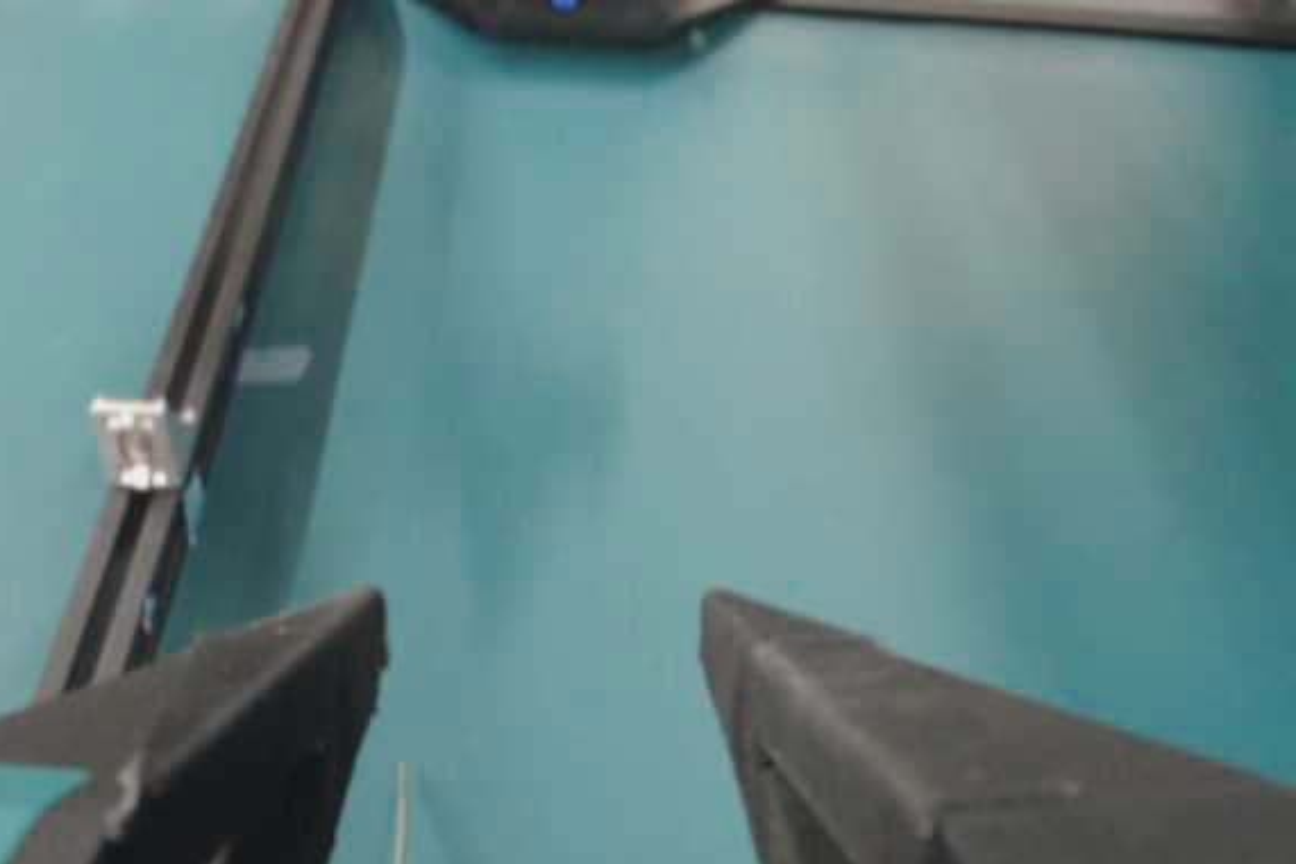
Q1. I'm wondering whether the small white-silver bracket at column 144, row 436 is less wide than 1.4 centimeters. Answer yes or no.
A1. no

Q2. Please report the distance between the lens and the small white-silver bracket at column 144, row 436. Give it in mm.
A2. 385 millimeters

